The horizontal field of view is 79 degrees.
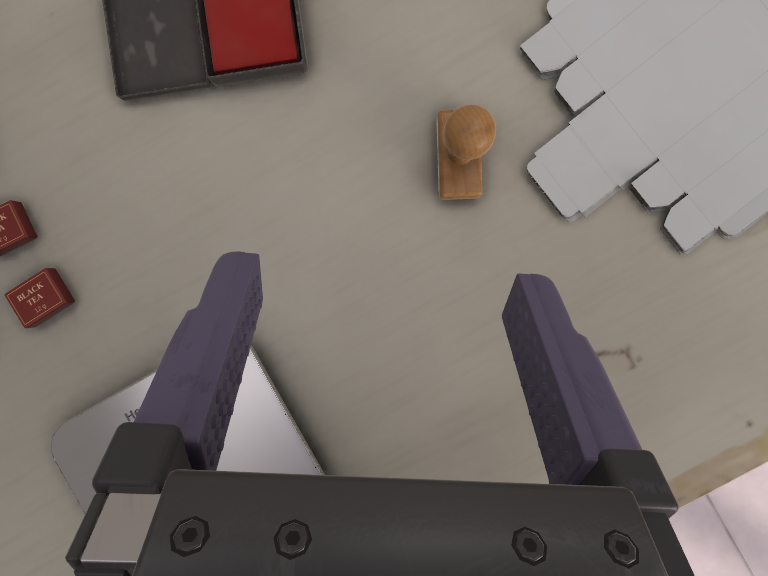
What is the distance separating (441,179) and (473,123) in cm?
6.6

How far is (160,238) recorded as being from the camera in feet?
1.167

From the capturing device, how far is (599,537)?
0.212 ft

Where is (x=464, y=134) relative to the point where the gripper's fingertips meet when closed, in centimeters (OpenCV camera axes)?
(4.6, -8.9, 14.2)

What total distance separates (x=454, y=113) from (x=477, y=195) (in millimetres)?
70

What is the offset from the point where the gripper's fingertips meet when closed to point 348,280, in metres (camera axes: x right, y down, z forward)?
(-0.028, -0.005, 0.220)

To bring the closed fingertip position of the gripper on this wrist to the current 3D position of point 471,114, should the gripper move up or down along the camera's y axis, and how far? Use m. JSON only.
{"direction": "up", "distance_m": 0.100}

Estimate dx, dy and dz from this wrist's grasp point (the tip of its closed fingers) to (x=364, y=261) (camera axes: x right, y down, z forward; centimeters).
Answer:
(-1.6, -1.9, 21.9)

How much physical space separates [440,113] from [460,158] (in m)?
0.059

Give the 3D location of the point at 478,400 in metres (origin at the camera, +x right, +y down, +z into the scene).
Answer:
(0.071, 0.084, 0.348)

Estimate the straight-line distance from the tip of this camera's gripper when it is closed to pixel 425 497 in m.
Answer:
0.071

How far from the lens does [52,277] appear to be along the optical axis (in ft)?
1.146

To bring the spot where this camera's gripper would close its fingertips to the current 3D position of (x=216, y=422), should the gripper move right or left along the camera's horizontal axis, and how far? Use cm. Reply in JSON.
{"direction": "left", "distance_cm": 3.3}

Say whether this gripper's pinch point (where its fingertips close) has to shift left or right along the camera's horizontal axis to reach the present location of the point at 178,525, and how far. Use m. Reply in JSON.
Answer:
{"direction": "left", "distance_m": 0.027}

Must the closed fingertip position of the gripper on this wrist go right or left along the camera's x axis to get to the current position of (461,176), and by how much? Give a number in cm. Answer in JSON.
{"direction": "right", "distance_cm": 5.4}

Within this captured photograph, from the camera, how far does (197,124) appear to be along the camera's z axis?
0.353m

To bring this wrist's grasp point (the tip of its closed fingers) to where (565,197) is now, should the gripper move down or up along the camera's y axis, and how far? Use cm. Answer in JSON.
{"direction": "up", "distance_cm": 6.5}

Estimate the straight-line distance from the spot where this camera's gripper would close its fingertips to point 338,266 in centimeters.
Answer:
22.4

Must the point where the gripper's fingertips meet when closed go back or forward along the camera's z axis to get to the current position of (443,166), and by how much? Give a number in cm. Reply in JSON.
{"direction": "forward", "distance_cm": 19.9}

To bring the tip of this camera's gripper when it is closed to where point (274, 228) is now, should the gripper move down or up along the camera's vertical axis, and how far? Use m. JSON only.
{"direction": "up", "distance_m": 0.044}
